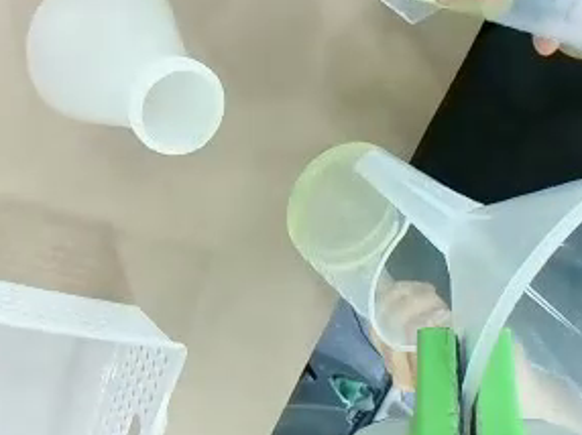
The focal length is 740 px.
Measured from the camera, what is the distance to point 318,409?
1.465 m

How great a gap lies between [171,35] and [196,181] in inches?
7.46

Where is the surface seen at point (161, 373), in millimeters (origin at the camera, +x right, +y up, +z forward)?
(-100, -117, 549)

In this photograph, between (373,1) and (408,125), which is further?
(408,125)

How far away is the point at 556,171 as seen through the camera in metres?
0.570

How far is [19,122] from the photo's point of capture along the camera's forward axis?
0.482 metres

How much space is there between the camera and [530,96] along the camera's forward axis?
60.3 centimetres

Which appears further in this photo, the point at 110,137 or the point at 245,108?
the point at 245,108

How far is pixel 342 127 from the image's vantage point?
617 mm

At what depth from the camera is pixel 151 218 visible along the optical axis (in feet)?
1.849

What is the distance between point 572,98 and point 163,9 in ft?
1.125

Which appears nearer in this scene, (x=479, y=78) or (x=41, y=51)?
(x=41, y=51)

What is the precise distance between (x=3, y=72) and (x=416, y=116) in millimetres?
359

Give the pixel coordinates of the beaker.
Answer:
(336, 214)

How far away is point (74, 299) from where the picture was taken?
1.781 ft

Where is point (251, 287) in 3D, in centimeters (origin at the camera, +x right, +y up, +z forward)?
(-3.5, -6.0, 63.9)

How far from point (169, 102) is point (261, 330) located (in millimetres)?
345

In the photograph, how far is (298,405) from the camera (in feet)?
4.686
